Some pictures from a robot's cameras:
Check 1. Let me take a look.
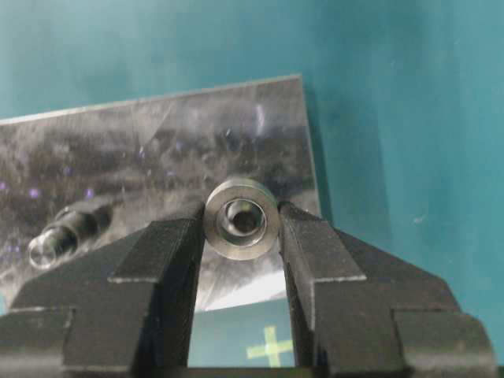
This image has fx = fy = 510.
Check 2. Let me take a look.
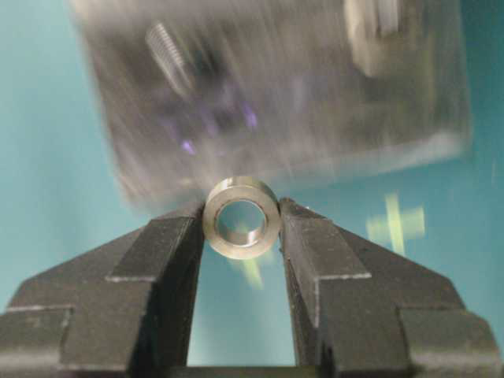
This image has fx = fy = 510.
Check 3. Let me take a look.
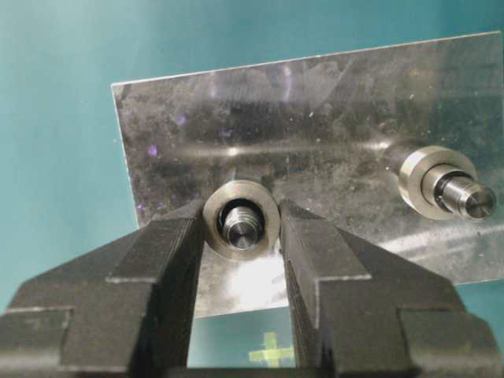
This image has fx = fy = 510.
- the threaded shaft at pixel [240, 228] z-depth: 6.3 inches.
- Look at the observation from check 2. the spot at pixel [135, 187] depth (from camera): 8.8 inches.
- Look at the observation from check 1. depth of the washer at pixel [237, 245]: 6.5 inches.
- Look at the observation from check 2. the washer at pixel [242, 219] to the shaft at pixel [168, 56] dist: 3.3 inches.
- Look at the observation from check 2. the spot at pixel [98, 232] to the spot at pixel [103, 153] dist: 1.5 inches.
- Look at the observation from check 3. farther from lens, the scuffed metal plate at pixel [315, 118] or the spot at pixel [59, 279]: The scuffed metal plate at pixel [315, 118].
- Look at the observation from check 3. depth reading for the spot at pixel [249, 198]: 6.5 inches.
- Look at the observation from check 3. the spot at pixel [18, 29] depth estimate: 8.4 inches.
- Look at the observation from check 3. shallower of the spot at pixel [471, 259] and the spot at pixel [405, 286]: The spot at pixel [405, 286].
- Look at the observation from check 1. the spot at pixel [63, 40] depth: 9.4 inches.
